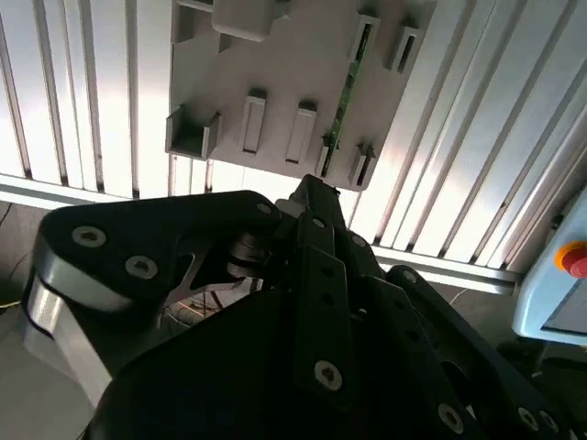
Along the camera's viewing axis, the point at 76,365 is 7.1 centimeters out.
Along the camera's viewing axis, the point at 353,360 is 7.2 centimeters out.
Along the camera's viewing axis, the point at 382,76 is 32.0 centimeters out.
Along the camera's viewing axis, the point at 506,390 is 8.7 centimeters out.
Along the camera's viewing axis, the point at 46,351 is 8.2 centimeters out.
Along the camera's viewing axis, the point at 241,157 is 36.6 centimeters out.
